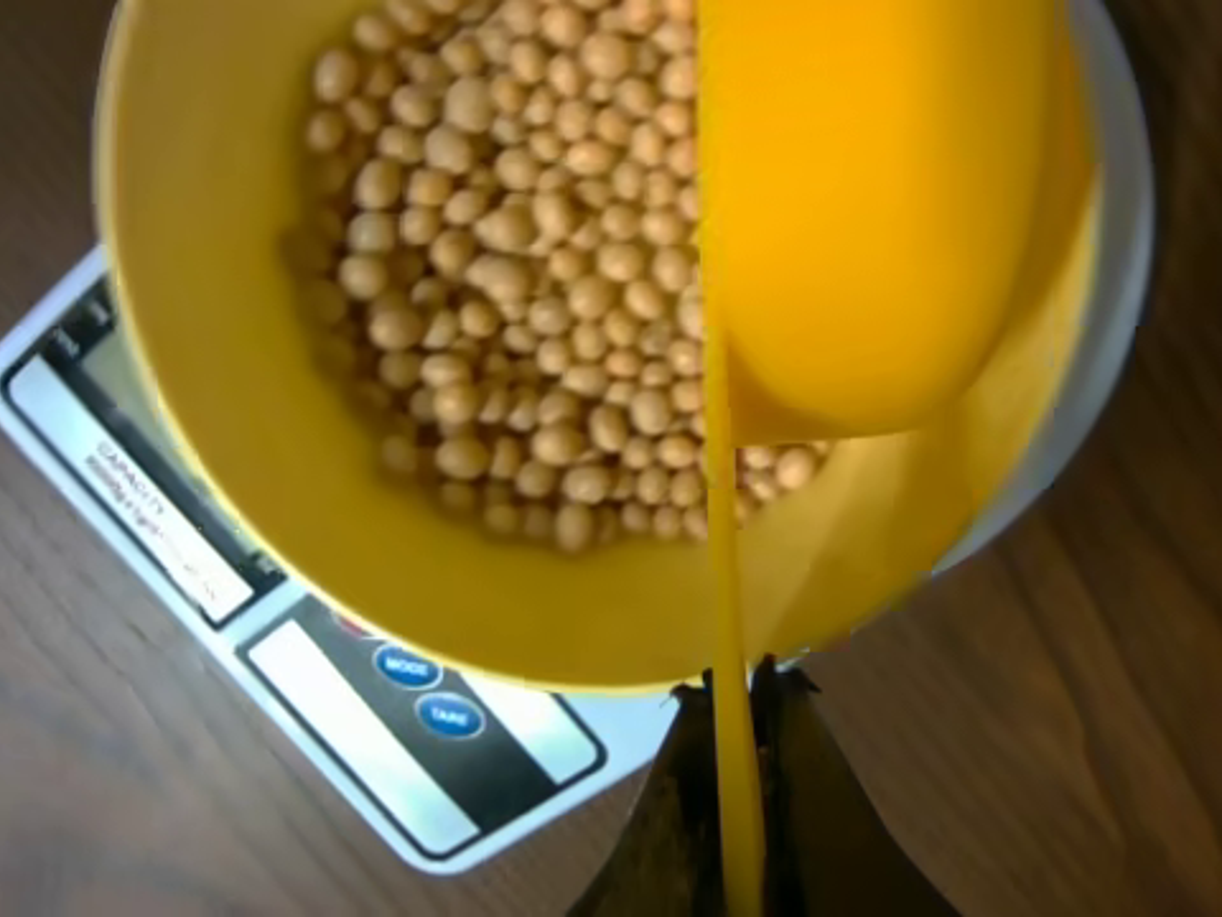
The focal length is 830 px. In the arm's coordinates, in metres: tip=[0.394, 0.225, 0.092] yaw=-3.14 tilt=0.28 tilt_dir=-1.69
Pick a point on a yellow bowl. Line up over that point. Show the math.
Yellow bowl: at (543, 620)
Where the gripper would land: (707, 542)
Offset right in the picture ~ -0.030 m
Offset up in the picture ~ -0.002 m
Picture right, in the arm's axes = (cos(yaw), sin(yaw)) = (cos(-3.14), sin(-3.14)) = (-1.000, -0.002)
Picture up, in the arm's axes = (-sin(yaw), cos(yaw)) = (0.002, -1.000)
Move = offset right * picture right + offset up * picture up = -0.030 * (-1.000, -0.002) + (-0.002) * (0.002, -1.000) = (0.030, 0.002) m
Target = tip + move = (0.394, 0.225) + (0.030, 0.002) = (0.424, 0.227) m
Length of the move = sqrt(0.030**2 + 0.002**2) = 0.030 m
Already lined up (within 0.02 m)? 0.030 >= 0.02, so no
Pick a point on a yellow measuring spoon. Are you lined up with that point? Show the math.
Yellow measuring spoon: at (871, 98)
Where the gripper would land: (707, 542)
Offset right in the picture ~ 0.016 m
Offset up in the picture ~ 0.074 m
Picture right, in the arm's axes = (cos(yaw), sin(yaw)) = (cos(-3.14), sin(-3.14)) = (-1.000, -0.002)
Picture up, in the arm's axes = (-sin(yaw), cos(yaw)) = (0.002, -1.000)
Move = offset right * picture right + offset up * picture up = 0.016 * (-1.000, -0.002) + 0.074 * (0.002, -1.000) = (-0.016, -0.074) m
Target = tip + move = (0.394, 0.225) + (-0.016, -0.074) = (0.378, 0.151) m
Length of the move = sqrt((-0.016)**2 + (-0.074)**2) = 0.076 m
Lined up (within 0.02 m)? 0.076 >= 0.02, so no
